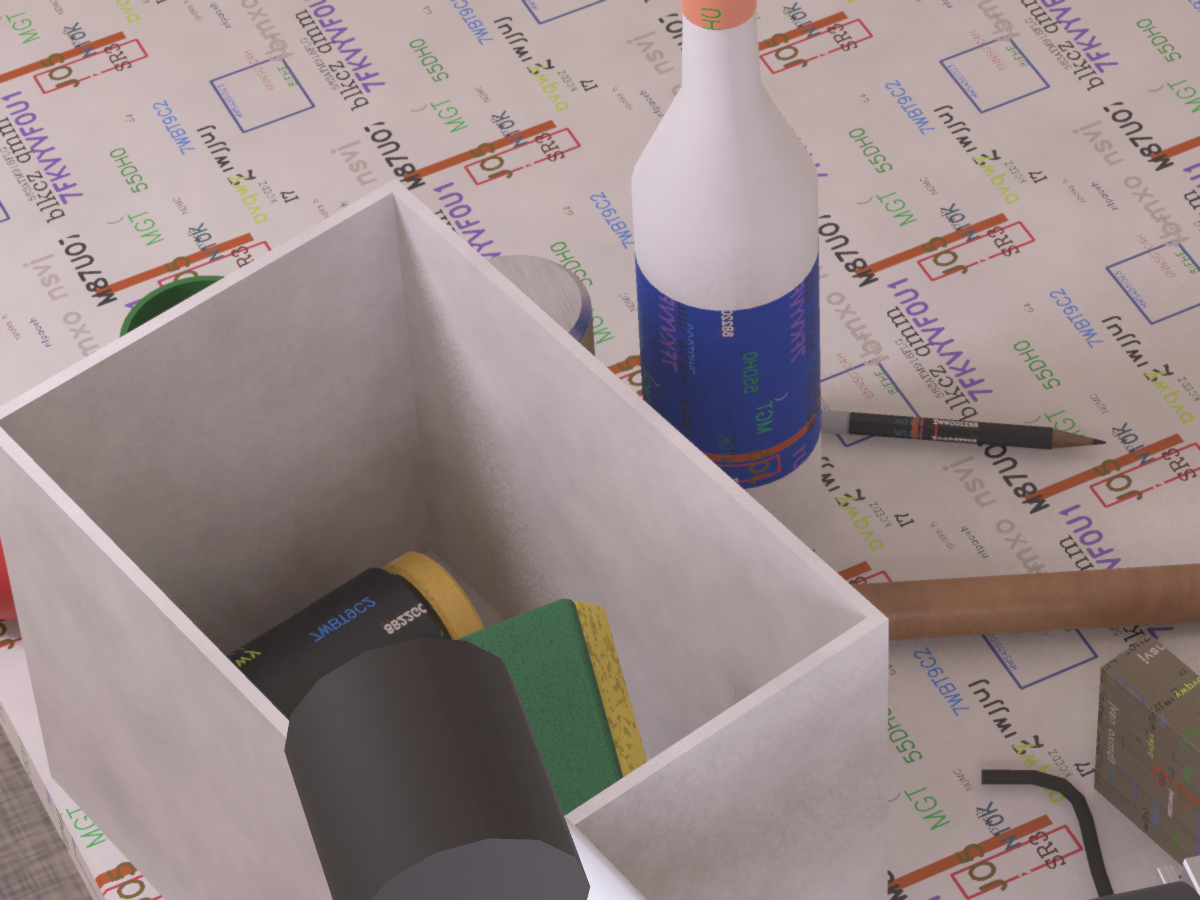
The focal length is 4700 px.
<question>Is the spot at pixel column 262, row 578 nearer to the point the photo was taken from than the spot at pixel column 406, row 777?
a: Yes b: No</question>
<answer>b</answer>
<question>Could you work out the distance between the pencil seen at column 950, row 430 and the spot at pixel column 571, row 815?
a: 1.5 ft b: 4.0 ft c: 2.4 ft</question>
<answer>a</answer>
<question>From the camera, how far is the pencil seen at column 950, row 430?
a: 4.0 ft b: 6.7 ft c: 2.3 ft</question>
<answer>b</answer>
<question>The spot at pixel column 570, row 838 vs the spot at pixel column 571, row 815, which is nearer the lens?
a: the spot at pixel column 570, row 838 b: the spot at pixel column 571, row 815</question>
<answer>a</answer>
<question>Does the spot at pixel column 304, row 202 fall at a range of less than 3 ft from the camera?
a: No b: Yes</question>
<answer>a</answer>
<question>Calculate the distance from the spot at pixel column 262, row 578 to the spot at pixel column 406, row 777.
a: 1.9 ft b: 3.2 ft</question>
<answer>a</answer>
